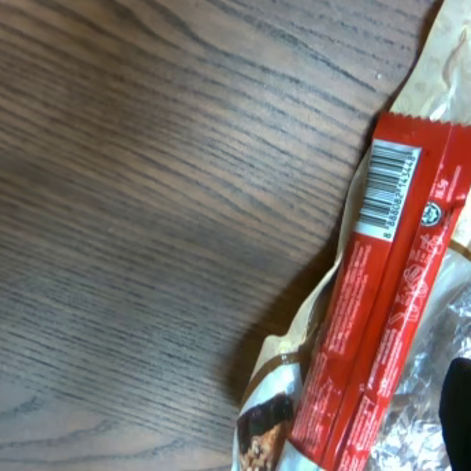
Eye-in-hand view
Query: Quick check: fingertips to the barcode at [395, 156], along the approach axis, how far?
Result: 74 mm.
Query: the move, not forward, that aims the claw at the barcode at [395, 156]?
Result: Right: 66 mm, up: 27 mm.
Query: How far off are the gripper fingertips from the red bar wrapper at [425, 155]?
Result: 106 mm.
